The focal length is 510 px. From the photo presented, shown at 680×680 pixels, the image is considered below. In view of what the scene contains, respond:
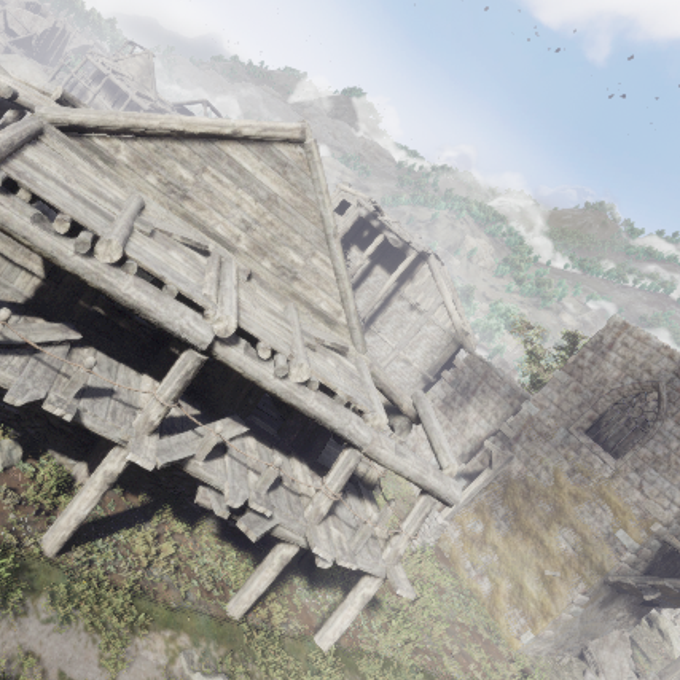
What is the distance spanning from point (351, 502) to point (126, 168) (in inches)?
375

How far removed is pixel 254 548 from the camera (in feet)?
45.2

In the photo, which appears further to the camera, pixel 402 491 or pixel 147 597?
pixel 402 491

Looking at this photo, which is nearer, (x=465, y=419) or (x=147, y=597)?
(x=147, y=597)

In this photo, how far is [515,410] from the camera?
23964mm

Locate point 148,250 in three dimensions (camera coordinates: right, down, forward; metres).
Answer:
(-3.35, -1.57, 8.42)

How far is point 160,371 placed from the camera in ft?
34.4

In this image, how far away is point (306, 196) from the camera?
1076cm

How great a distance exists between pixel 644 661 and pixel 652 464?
43.8 ft

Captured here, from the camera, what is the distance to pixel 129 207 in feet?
28.8

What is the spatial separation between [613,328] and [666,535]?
7.35m

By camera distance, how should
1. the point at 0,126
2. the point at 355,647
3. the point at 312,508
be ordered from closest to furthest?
the point at 312,508 < the point at 355,647 < the point at 0,126

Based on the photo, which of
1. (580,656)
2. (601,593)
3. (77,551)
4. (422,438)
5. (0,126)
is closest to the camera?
(77,551)

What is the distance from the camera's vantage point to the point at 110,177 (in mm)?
9145

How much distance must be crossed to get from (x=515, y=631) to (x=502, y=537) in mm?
3002

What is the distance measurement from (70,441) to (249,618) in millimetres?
5621

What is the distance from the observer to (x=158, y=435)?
910cm

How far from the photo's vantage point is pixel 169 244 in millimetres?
9187

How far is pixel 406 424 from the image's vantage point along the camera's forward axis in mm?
14250

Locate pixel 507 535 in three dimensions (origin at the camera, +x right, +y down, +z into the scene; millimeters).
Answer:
(6050, 7223, 20654)

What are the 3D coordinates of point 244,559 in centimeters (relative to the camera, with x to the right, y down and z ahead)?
(-238, 524, 1244)

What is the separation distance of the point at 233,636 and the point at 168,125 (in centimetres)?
1039

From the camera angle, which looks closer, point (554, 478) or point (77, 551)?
point (77, 551)
